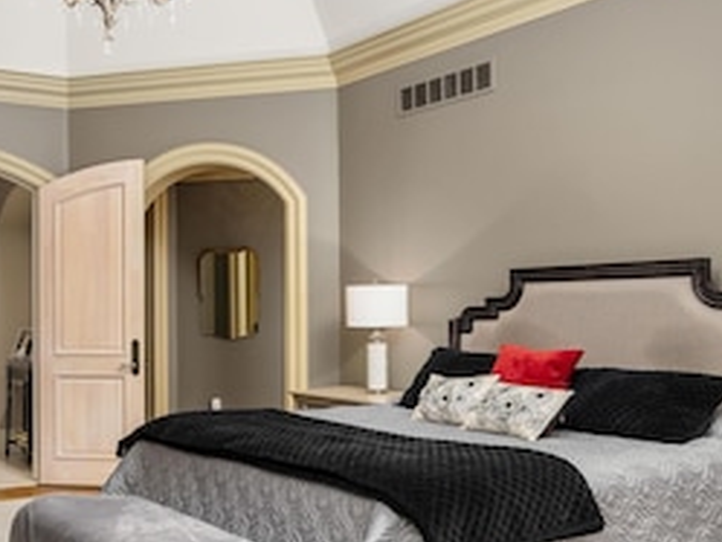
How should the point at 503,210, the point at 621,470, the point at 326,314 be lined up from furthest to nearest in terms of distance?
1. the point at 326,314
2. the point at 503,210
3. the point at 621,470

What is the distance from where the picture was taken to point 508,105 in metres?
5.38

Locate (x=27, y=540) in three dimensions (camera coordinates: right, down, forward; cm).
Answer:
(-123, 100, 319)

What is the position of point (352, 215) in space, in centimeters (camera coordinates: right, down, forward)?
(-9, -37, 637)

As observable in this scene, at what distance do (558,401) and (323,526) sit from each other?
1.47 metres

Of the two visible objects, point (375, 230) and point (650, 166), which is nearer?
point (650, 166)

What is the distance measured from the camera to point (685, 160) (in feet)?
15.1

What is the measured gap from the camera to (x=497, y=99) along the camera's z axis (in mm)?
5451

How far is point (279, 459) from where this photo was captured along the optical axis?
3.11 meters

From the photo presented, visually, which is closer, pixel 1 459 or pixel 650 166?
pixel 650 166

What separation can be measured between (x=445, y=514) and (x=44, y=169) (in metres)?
4.76

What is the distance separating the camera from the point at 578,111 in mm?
5043

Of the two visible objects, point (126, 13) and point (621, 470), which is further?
point (126, 13)

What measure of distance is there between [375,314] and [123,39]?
8.85 ft

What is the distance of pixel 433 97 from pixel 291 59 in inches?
45.8

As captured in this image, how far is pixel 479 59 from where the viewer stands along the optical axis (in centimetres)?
555

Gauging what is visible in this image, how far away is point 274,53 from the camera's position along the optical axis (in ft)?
20.9

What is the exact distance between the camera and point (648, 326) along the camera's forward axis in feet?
15.1

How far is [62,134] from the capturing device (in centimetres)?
653

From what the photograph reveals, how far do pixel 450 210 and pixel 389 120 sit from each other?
806 mm

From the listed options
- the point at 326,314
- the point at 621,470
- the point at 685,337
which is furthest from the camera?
the point at 326,314

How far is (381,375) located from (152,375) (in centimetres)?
281

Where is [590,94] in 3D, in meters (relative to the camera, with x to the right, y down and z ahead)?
(1.10, -0.88, 5.00)
